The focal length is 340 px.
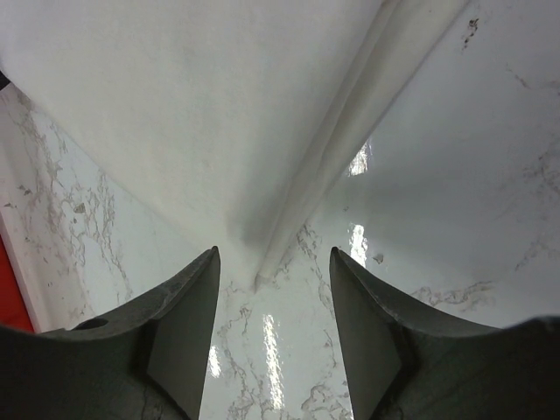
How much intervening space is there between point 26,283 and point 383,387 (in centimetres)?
56.6

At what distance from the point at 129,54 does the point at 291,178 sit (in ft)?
0.318

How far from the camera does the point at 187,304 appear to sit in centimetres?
9.6

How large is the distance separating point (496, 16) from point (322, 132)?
0.069 metres

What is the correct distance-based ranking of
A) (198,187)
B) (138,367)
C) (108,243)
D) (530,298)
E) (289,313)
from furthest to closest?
(108,243) > (289,313) > (198,187) > (530,298) > (138,367)

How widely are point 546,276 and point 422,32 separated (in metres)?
0.100

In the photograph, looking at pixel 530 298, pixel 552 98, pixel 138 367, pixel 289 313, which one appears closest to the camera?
pixel 138 367

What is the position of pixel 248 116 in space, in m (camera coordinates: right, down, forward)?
(-0.012, -0.038, 0.139)

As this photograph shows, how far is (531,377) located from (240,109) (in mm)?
127

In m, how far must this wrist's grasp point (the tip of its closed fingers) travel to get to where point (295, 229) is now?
0.037

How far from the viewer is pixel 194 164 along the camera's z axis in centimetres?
16.1

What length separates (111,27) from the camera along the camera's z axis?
0.518 feet

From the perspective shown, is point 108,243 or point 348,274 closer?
point 348,274

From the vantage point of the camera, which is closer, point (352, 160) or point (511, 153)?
point (511, 153)

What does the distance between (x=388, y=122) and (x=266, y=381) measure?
7.50 inches

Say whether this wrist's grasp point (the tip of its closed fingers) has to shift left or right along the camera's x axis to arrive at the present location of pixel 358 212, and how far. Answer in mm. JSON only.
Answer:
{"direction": "right", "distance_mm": 39}

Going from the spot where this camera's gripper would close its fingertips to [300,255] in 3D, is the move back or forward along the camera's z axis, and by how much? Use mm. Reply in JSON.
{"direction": "forward", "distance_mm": 38}

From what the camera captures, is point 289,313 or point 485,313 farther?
point 289,313

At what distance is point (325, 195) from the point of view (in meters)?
0.167

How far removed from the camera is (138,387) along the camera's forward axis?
0.211ft

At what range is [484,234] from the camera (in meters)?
0.132

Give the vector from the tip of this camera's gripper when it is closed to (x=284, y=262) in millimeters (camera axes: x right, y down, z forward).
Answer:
(6, 9, 46)

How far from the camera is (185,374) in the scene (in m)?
0.095

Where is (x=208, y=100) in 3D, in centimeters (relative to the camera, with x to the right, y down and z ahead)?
(-3.0, -4.7, 14.6)

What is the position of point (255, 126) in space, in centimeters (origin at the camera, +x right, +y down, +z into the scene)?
(-0.9, -3.4, 13.9)

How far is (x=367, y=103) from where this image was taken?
14.3 centimetres

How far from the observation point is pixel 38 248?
41.8cm
